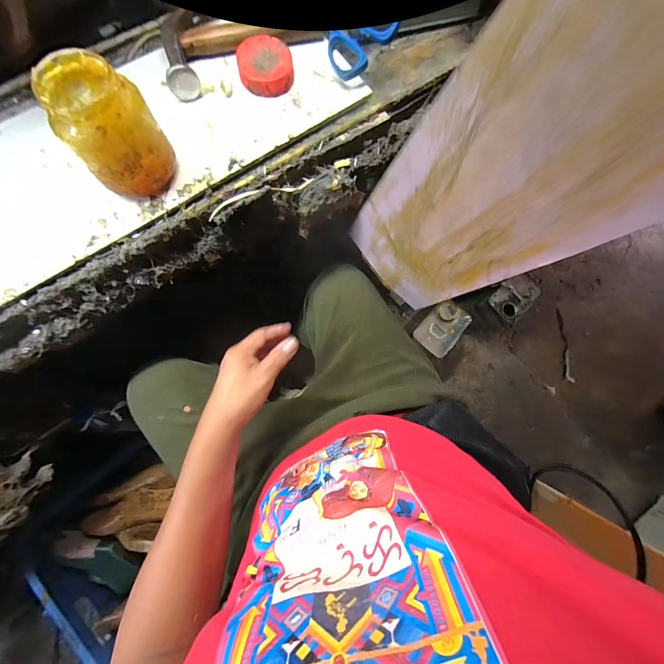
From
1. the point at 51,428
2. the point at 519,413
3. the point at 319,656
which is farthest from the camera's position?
the point at 519,413

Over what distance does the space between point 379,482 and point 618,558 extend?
0.292m

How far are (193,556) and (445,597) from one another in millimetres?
257

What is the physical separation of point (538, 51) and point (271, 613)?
403 millimetres

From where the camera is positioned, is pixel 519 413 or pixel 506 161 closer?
pixel 506 161

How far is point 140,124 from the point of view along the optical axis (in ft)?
0.913

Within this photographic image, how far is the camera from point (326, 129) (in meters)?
0.382

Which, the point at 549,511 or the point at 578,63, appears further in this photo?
the point at 549,511

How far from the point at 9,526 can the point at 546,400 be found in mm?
1288

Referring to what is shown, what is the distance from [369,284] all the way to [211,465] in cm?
37.6

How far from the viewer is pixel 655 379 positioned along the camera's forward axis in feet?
3.523

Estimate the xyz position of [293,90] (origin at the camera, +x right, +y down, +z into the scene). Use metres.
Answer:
(-0.048, -0.299, 0.378)

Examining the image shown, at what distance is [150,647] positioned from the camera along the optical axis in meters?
0.276

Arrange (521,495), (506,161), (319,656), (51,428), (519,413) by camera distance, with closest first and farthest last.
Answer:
(319,656)
(506,161)
(521,495)
(51,428)
(519,413)

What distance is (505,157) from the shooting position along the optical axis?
0.248 meters

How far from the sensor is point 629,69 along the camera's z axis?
169 millimetres

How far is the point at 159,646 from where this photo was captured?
278 millimetres

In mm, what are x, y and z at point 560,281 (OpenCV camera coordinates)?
(825, -183, 1104)

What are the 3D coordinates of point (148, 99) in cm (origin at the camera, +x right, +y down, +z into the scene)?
(-21.1, -26.7, 35.1)

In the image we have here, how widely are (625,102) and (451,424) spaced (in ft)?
1.169

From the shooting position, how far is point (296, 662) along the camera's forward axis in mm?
171

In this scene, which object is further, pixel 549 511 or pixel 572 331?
pixel 572 331

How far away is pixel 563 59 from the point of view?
7.29 inches
